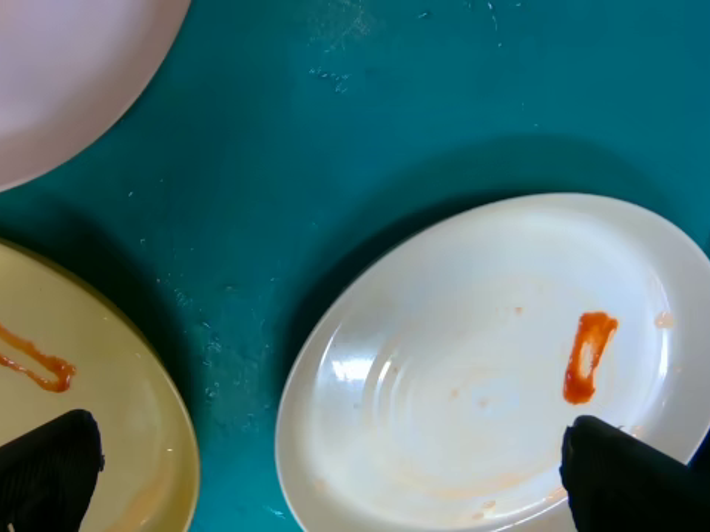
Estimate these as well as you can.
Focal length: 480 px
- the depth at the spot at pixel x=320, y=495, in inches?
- Roughly 7.9 in.
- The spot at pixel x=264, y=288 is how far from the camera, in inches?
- Roughly 6.8 in.
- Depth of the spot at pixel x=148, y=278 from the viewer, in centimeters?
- Roughly 16.4 cm.
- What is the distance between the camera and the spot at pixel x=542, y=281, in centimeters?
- Roughly 19.0 cm.
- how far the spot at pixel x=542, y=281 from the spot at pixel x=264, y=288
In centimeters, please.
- Roughly 10.7 cm.
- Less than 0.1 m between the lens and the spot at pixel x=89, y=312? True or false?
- False.
